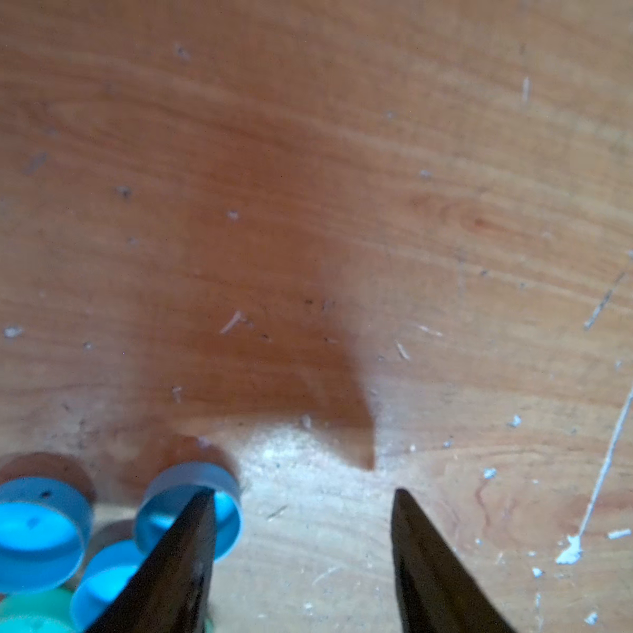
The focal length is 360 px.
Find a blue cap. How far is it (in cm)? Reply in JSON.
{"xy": [22, 539], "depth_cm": 8.5}
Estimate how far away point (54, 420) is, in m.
0.082
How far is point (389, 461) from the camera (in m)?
0.104
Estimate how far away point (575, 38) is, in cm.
7.8
